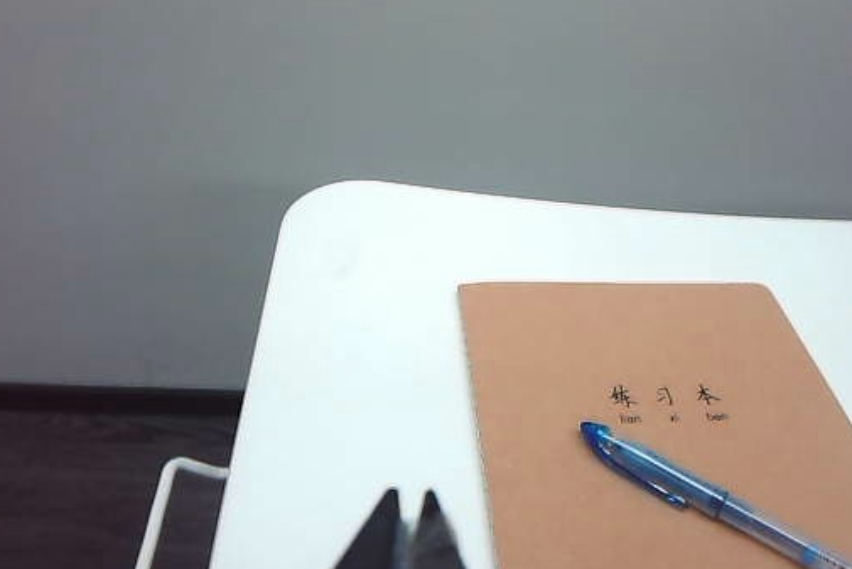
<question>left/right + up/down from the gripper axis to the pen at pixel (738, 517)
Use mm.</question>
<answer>right 112, down 181</answer>
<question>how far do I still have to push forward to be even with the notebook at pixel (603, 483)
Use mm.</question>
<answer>165</answer>
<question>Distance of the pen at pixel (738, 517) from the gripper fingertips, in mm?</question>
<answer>261</answer>
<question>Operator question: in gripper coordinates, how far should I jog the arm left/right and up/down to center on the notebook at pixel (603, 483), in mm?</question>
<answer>right 59, down 178</answer>
